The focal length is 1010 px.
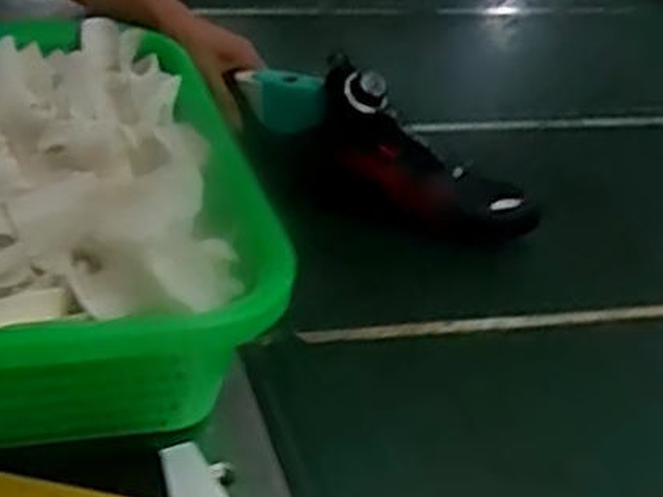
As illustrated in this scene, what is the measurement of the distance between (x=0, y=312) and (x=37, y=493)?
0.316 ft

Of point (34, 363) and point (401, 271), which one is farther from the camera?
point (401, 271)

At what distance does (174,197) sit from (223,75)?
0.958 feet

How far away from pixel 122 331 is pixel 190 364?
0.192 ft

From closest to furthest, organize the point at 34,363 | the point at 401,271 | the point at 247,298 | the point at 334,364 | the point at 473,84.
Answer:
the point at 34,363 < the point at 247,298 < the point at 334,364 < the point at 401,271 < the point at 473,84

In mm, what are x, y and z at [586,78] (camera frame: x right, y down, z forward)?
(438, -296, 1836)

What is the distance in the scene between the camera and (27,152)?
618mm

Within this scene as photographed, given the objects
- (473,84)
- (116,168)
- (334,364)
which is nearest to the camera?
(116,168)

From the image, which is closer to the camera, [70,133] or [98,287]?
[98,287]

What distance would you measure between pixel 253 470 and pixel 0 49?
1.050 ft

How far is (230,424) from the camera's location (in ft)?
1.978

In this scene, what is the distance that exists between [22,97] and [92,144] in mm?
58

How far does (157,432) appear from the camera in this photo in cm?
57.6

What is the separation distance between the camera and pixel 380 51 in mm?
1478

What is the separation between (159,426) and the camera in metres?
0.573

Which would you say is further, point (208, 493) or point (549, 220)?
point (549, 220)

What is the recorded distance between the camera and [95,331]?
1.583ft

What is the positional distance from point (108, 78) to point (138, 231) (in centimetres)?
21.2

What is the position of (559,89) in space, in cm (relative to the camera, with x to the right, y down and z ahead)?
(39.2, -27.7, 183.3)

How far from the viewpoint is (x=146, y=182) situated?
2.024 feet

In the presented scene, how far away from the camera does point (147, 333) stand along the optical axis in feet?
1.624

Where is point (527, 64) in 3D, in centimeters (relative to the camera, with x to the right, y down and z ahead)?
(31.8, -30.2, 171.9)

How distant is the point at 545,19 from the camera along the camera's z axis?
5.409 feet
